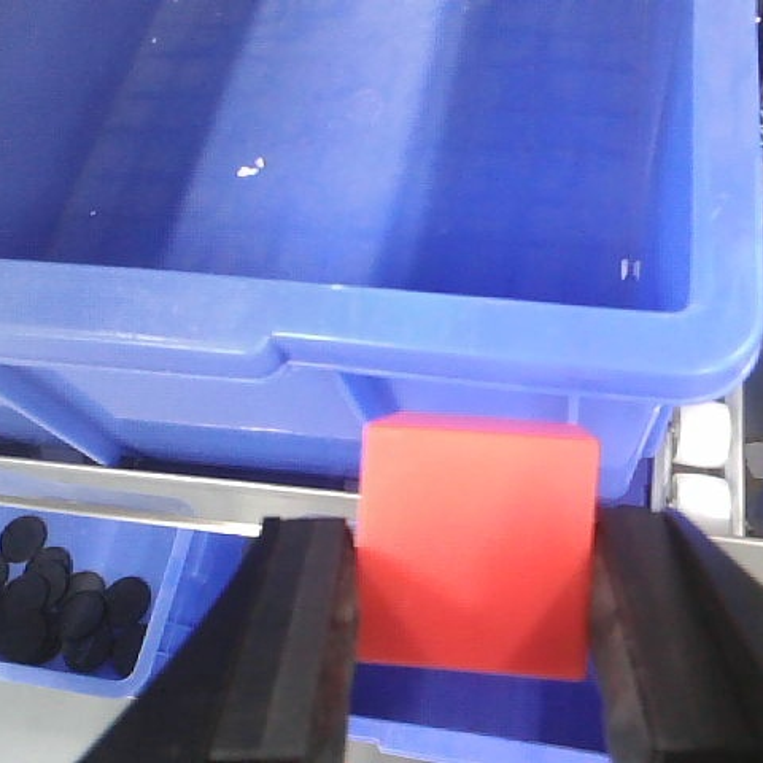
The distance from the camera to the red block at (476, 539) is 10.8 centimetres.
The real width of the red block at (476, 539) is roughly 3.3 centimetres.
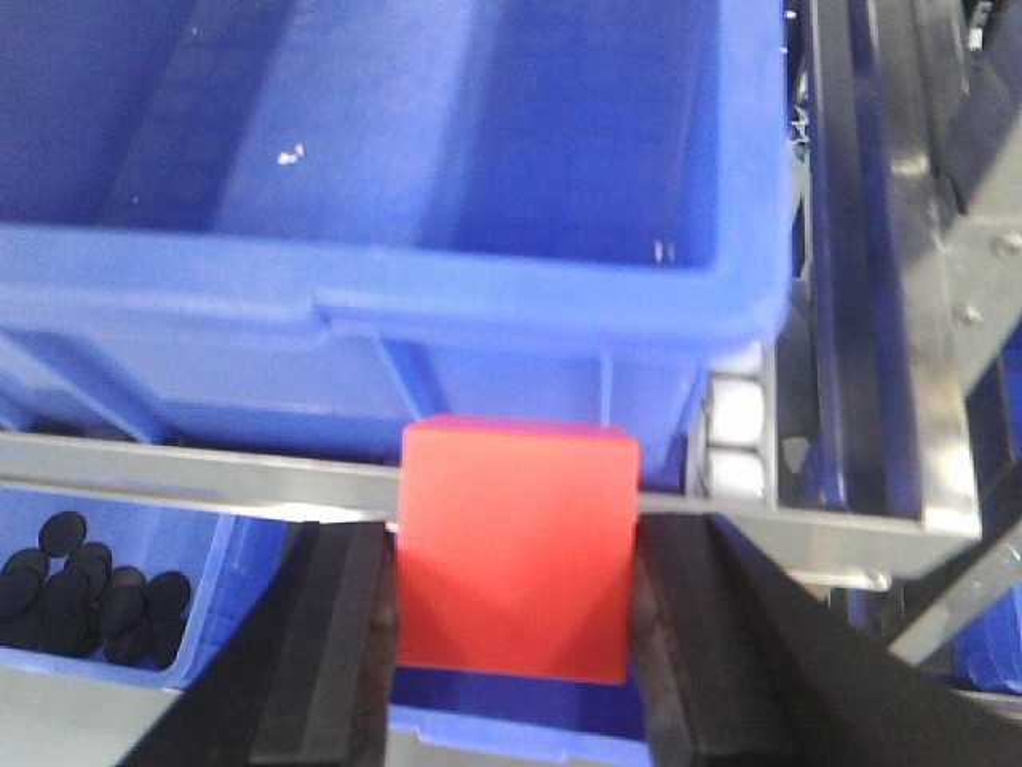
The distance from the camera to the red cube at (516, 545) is 11.0 centimetres.
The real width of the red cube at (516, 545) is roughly 3.3 centimetres.
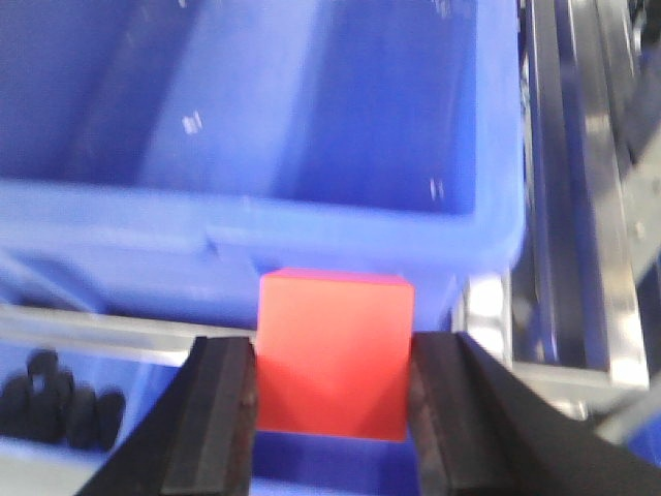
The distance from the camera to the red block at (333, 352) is 10.9 centimetres.
